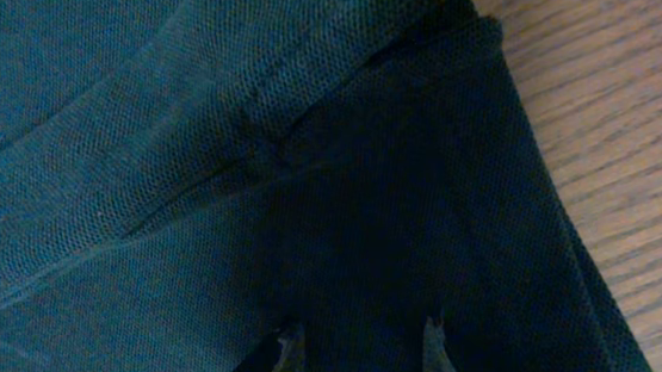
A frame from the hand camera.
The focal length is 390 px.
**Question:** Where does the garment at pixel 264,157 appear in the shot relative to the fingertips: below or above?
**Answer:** The garment at pixel 264,157 appears above the fingertips in the shot.

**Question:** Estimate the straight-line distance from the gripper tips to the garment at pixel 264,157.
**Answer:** Distance is 2.1 inches.

